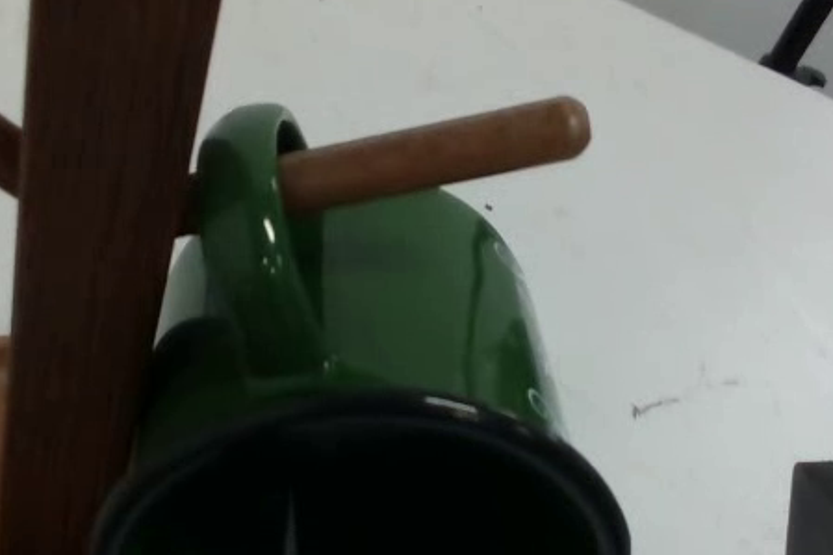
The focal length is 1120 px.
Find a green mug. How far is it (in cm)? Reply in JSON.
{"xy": [383, 331], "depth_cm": 17.2}
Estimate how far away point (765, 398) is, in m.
0.407
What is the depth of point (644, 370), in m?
0.398
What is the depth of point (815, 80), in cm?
73.0
